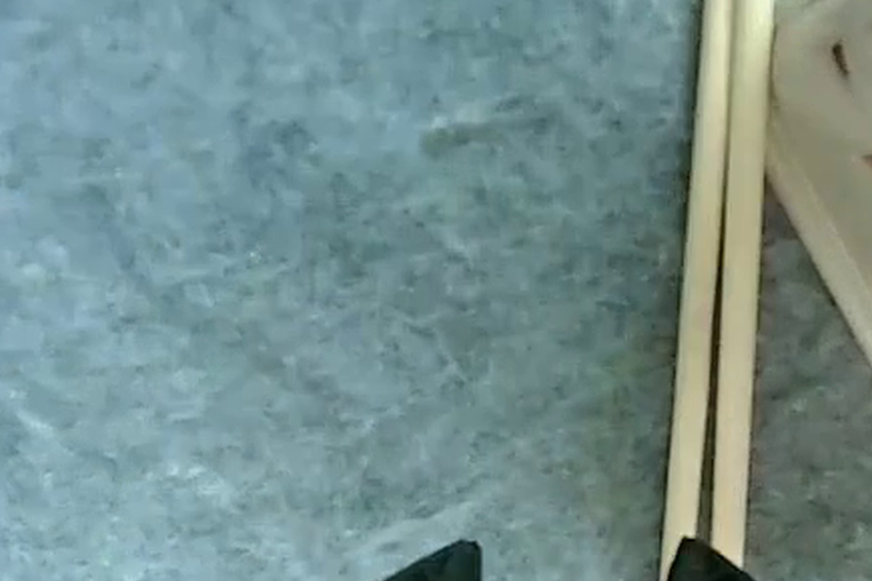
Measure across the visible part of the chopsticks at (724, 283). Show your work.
Physical span ≈ 1.3 cm
Opposite edges: (682, 281), (758, 286)
Span in pixels = √((758 − 682)² + (286 − 281)²) = 76 px
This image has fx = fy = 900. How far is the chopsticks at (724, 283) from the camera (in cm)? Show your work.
Depth = focal length × physical span ÷ span in pixels = 900 × 1.3 ÷ 76 = 15.4 cm
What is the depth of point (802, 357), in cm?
15.8
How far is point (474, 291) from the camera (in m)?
0.149
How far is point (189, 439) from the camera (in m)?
0.149
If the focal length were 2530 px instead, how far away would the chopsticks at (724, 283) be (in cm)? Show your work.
Depth = focal length × physical span ÷ span in pixels = 2530 × 1.3 ÷ 76 = 43.3 cm
